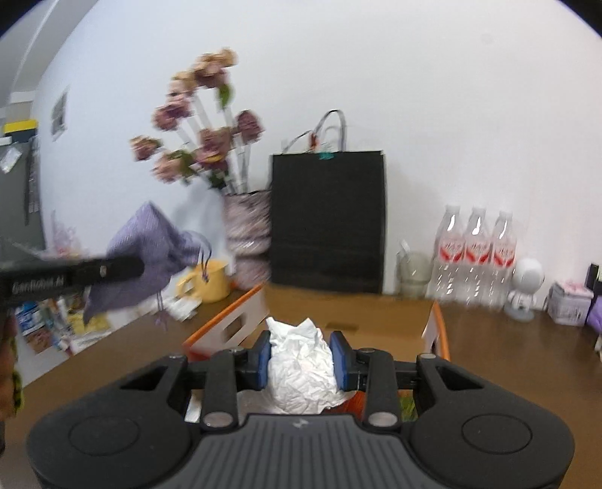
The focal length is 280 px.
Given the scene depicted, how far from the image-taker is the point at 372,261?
555 mm

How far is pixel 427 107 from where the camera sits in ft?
1.658

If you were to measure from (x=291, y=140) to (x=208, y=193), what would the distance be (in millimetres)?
324

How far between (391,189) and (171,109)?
513 mm

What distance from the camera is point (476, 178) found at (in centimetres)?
51.4

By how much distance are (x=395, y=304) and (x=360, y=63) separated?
55.9 centimetres

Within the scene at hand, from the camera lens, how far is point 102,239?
1.179 metres

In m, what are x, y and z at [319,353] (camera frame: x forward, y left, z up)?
(0.120, -0.008, -0.037)

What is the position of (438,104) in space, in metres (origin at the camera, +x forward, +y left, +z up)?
(0.492, -0.304, 0.373)

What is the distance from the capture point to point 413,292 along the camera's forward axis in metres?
0.594

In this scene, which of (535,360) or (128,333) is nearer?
(535,360)

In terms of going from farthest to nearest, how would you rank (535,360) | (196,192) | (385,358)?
(196,192) > (535,360) > (385,358)

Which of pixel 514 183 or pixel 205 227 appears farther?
pixel 205 227

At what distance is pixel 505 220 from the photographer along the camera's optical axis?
484mm

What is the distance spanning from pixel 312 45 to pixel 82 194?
55.16 inches

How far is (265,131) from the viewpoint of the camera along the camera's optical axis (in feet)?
2.227

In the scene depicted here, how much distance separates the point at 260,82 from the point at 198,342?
26.49 inches

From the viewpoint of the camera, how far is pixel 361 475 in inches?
1.56

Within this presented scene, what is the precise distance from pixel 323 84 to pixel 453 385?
0.705 meters

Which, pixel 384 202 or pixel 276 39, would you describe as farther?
pixel 276 39

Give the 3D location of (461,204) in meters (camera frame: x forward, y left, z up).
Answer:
(0.547, -0.360, 0.151)

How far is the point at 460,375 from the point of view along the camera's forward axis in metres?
0.074

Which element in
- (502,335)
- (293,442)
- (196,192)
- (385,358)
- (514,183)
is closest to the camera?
(293,442)
